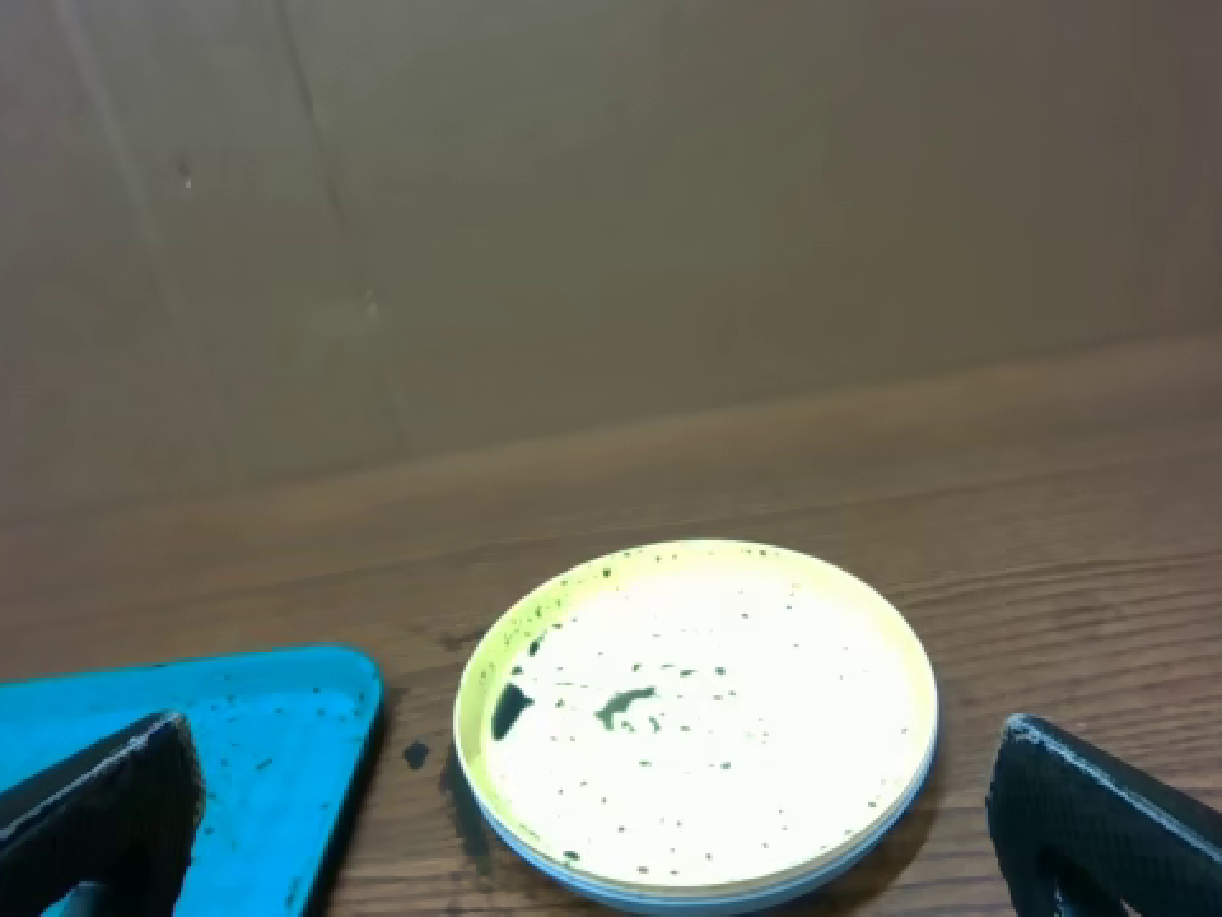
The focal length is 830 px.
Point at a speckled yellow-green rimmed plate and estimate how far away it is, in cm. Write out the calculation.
Location: (696, 714)
Edges: (454, 727), (935, 727)
Size in the image = 935 − 454 = 481 px
Real size ≈ 18.0 cm
Distance = focal length × real size ÷ size in the image = 830 × 18.0 ÷ 481 = 31.1 cm
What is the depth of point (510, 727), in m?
0.340
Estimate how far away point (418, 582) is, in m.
0.482
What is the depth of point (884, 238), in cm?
56.6
